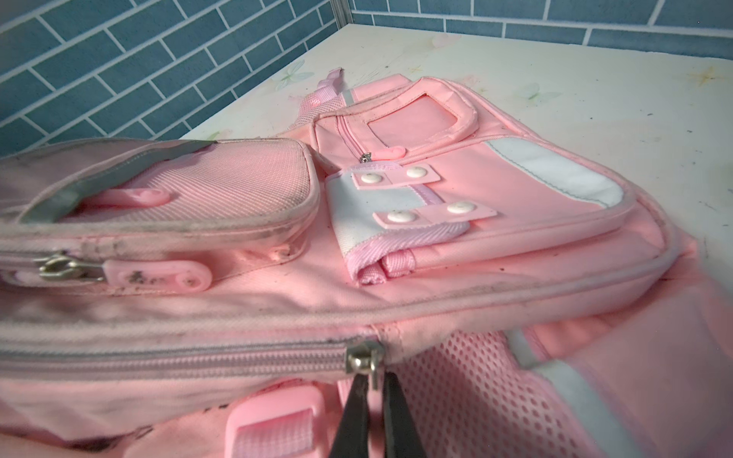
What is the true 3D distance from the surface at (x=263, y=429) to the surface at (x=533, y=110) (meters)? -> ~0.370 metres
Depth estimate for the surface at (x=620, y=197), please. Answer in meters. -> ~0.140 metres
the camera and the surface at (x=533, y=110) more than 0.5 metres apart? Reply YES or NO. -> NO
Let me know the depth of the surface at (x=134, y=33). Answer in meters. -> ~0.470 metres
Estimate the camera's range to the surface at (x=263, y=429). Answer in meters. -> ~0.089 metres
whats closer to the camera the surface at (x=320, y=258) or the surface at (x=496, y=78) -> the surface at (x=320, y=258)
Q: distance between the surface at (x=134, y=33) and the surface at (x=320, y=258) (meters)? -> ~0.649 metres
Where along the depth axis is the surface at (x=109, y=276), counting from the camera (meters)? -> ~0.089 metres
